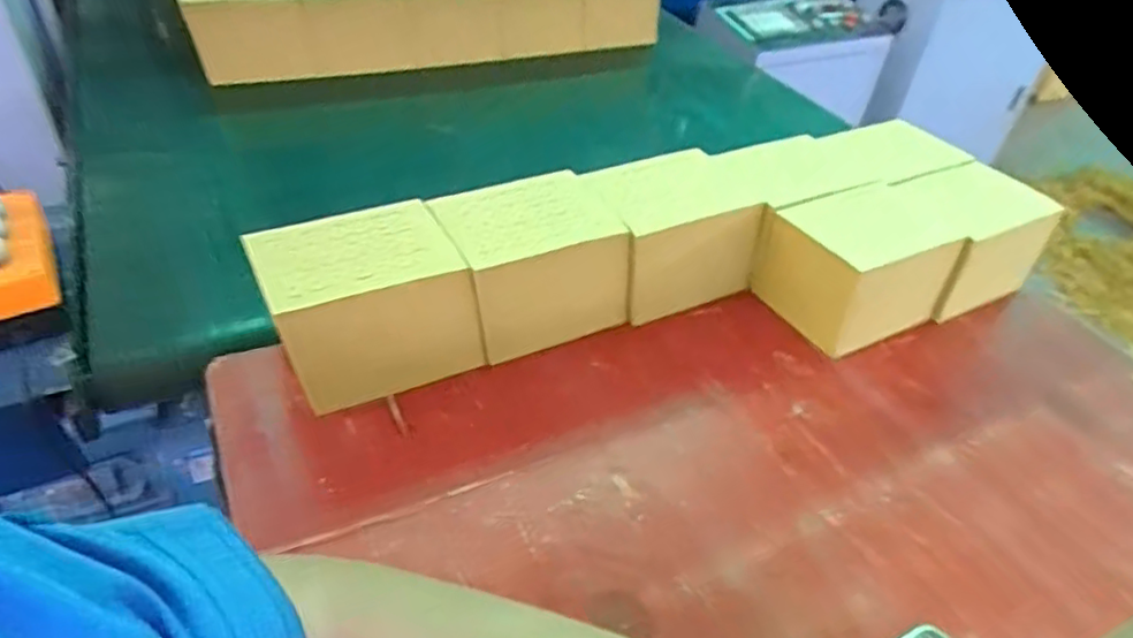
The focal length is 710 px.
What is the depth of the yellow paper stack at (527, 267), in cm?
70.6
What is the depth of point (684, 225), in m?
0.709
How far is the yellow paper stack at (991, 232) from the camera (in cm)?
83.1
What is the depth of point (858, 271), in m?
0.708
